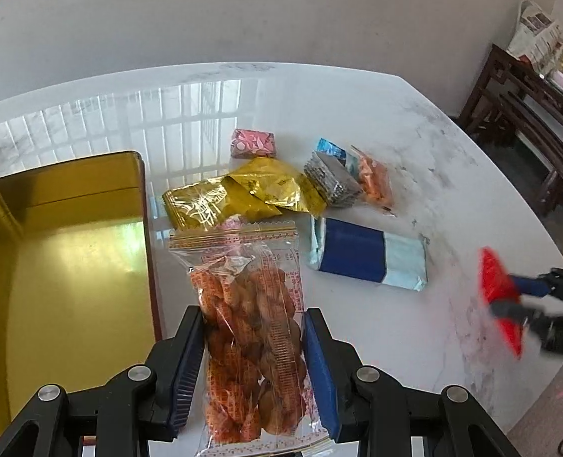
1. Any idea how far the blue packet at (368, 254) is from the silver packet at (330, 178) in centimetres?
8.8 centimetres
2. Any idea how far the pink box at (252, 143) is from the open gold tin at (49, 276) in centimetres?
25.1 centimetres
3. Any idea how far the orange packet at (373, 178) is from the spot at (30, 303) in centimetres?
36.4 centimetres
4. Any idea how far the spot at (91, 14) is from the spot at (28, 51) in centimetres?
26.6 centimetres
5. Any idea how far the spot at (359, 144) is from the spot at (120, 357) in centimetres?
39.2 centimetres
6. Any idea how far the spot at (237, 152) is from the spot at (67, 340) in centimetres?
26.0 centimetres
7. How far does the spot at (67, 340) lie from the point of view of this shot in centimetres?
18.1 centimetres
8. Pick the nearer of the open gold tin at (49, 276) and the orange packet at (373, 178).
the open gold tin
